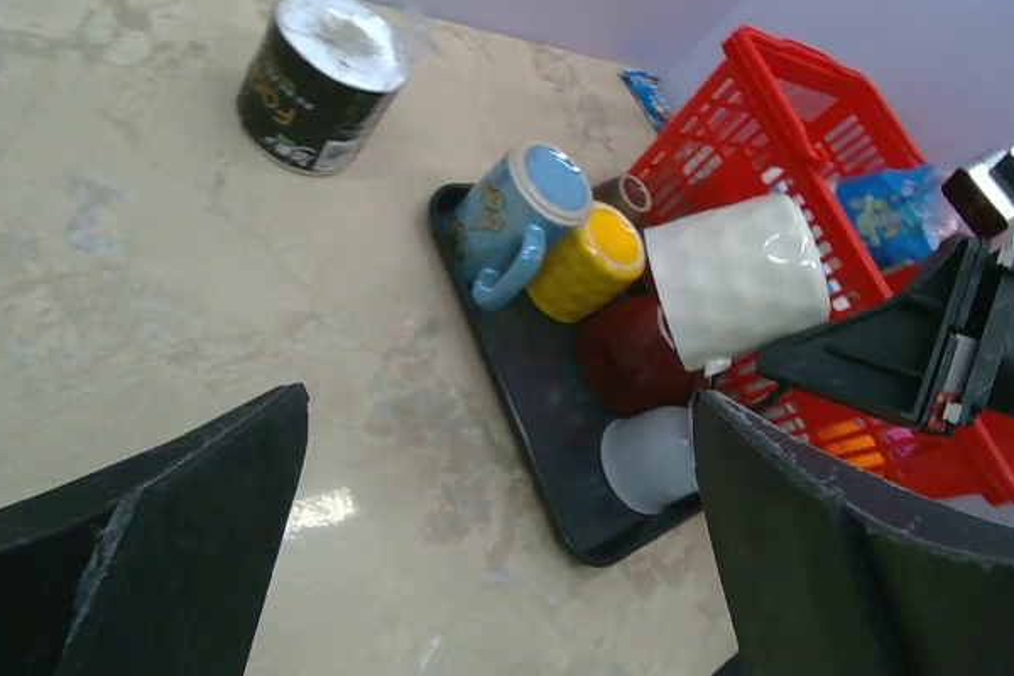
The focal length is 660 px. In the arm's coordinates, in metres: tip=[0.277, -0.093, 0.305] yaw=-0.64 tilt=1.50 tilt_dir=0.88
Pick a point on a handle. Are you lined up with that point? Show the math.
Handle: at (494, 291)
Spot straight below the gripper: (196, 617)
Error right in the image: about 0.143 m
Error up in the image: about 0.241 m
Image right, in the arm's axes = (cos(yaw), sin(yaw)) = (cos(-0.64), sin(-0.64)) = (0.802, -0.597)
Image up, in the arm's axes = (-sin(yaw), cos(yaw)) = (0.597, 0.802)
Move = error right * image right + error up * image up = 0.143 * (0.802, -0.597) + 0.241 * (0.597, 0.802) = (0.259, 0.108) m
Goal = tip + move = (0.277, -0.093) + (0.259, 0.108) = (0.536, 0.015) m
Distance to move = sqrt(0.259^2 + 0.108^2) = 0.281 m
Lined up (within 0.02 m)? 0.281 >= 0.02, so no
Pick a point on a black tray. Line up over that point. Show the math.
Black tray: at (528, 350)
Spot straight below the gripper: (196, 617)
Error right in the image: about 0.209 m
Error up in the image: about 0.235 m
Image right, in the arm's axes = (cos(yaw), sin(yaw)) = (cos(-0.64), sin(-0.64)) = (0.802, -0.597)
Image up, in the arm's axes = (-sin(yaw), cos(yaw)) = (0.597, 0.802)
Move = error right * image right + error up * image up = 0.209 * (0.802, -0.597) + 0.235 * (0.597, 0.802) = (0.308, 0.064) m
Goal = tip + move = (0.277, -0.093) + (0.308, 0.064) = (0.585, -0.029) m
Distance to move = sqrt(0.308^2 + 0.064^2) = 0.315 m
Lined up before the move (within 0.02 m)? 0.315 >= 0.02, so no
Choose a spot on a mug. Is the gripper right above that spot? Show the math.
Mug: at (534, 195)
Spot straight below the gripper: (196, 617)
Error right in the image: about 0.136 m
Error up in the image: about 0.288 m
Image right, in the arm's axes = (cos(yaw), sin(yaw)) = (cos(-0.64), sin(-0.64)) = (0.802, -0.597)
Image up, in the arm's axes = (-sin(yaw), cos(yaw)) = (0.597, 0.802)
Move = error right * image right + error up * image up = 0.136 * (0.802, -0.597) + 0.288 * (0.597, 0.802) = (0.281, 0.150) m
Goal = tip + move = (0.277, -0.093) + (0.281, 0.150) = (0.558, 0.057) m
Distance to move = sqrt(0.281^2 + 0.150^2) = 0.319 m
Lined up (within 0.02 m)? 0.319 >= 0.02, so no
